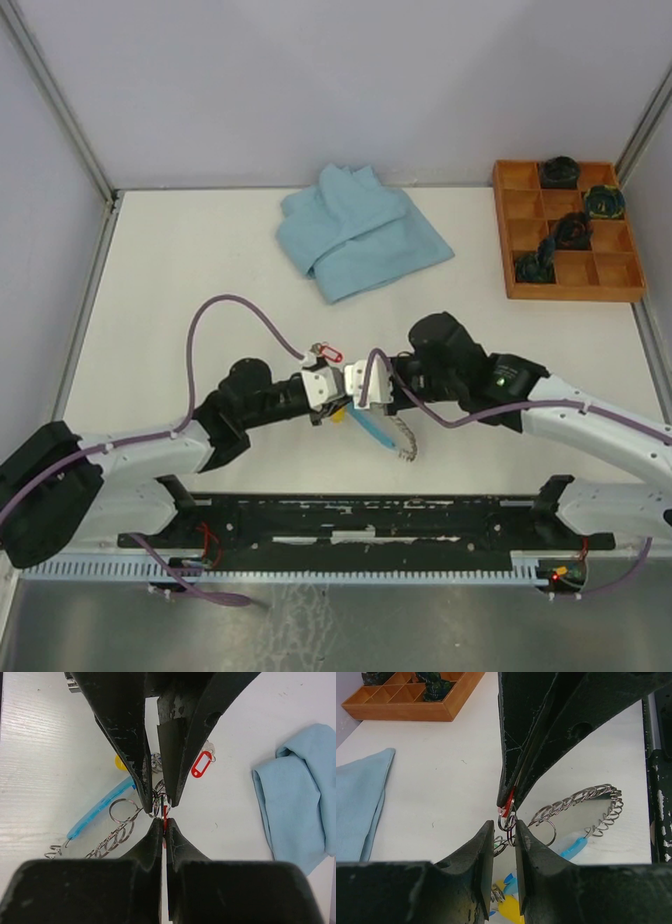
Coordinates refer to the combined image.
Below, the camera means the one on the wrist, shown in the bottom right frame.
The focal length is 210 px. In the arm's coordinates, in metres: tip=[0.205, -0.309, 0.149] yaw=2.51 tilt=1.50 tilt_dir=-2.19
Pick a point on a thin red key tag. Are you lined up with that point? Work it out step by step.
Thin red key tag: at (508, 799)
Where the gripper would land, going straight down: (503, 823)
Offset right in the picture ~ 0.010 m
Offset up in the picture ~ 0.001 m
Picture right, in the arm's axes = (cos(yaw), sin(yaw)) = (cos(2.51), sin(2.51)) = (-0.807, 0.590)
Picture up, in the arm's axes = (-sin(yaw), cos(yaw)) = (-0.590, -0.807)
Move = offset right * picture right + offset up * picture up = 0.010 * (-0.807, 0.590) + 0.001 * (-0.590, -0.807) = (-0.009, 0.005) m
Target = tip + move = (0.205, -0.309) + (-0.009, 0.005) = (0.196, -0.304) m
Distance to move = sqrt((-0.009)**2 + 0.005**2) = 0.010 m
Lined up (within 0.02 m)? 0.010 < 0.02, so yes
